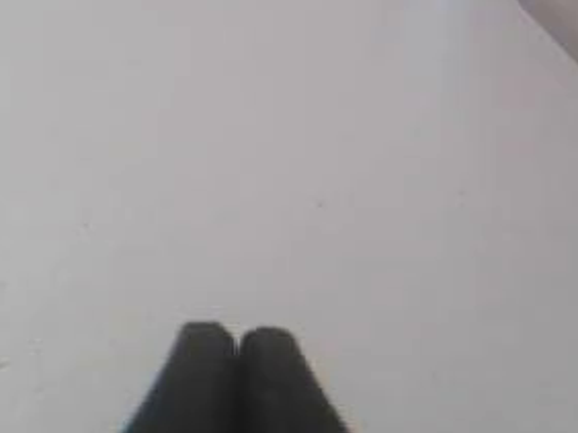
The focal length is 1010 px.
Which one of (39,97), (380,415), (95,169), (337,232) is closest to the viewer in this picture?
(380,415)

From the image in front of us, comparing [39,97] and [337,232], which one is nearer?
[337,232]

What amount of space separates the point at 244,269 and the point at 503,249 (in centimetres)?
9.7

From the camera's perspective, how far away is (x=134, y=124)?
1.539ft

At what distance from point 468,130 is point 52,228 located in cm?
18.8

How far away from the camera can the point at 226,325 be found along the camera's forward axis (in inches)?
4.19

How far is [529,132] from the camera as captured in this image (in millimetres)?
453

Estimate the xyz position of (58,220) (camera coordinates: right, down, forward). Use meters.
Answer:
(-0.094, 0.002, 0.408)

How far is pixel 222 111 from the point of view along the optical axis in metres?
0.48

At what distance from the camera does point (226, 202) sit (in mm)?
417

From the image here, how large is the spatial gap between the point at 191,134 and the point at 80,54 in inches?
4.19

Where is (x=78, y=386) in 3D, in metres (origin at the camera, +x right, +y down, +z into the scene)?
(-0.069, 0.056, 0.335)

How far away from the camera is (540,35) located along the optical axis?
0.53 m

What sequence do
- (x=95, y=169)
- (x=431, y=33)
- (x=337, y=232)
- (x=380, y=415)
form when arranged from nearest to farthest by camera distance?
(x=380, y=415) → (x=337, y=232) → (x=95, y=169) → (x=431, y=33)

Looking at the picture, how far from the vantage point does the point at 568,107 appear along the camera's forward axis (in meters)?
0.47

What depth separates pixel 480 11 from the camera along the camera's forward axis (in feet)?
1.82

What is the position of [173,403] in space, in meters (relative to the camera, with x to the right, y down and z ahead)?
(-0.011, 0.017, 0.094)

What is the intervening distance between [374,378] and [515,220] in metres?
0.10

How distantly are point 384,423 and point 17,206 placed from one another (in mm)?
185

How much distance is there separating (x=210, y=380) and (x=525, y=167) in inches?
13.75

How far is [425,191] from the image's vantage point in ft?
1.38

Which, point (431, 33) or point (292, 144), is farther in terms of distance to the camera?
point (431, 33)
